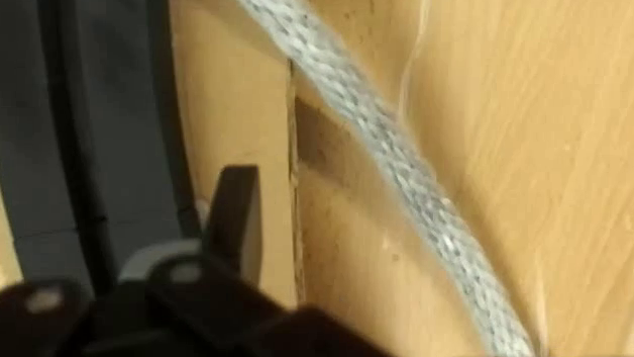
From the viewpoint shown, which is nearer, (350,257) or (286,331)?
(286,331)

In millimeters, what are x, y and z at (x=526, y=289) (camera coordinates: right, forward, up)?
(90, 315, -48)

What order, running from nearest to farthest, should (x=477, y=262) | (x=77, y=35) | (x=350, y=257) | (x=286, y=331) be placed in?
1. (x=286, y=331)
2. (x=77, y=35)
3. (x=477, y=262)
4. (x=350, y=257)

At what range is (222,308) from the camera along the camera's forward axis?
10.5 cm

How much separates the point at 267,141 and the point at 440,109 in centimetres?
8.2

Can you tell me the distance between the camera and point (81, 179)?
0.262 m

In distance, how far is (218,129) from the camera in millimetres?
266

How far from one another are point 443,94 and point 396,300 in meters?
0.093

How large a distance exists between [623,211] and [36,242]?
0.750ft

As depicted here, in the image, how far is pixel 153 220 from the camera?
259 millimetres

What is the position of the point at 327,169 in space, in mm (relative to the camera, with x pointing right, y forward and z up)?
(5, 320, 4)

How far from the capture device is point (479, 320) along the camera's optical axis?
30.8 cm

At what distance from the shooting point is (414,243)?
31.9 cm

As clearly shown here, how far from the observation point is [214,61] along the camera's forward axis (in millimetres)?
262

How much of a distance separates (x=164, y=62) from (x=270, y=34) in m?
0.038

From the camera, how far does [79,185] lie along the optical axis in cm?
26.2

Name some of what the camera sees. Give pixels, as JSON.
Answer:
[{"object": "rope", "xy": [300, 33]}]
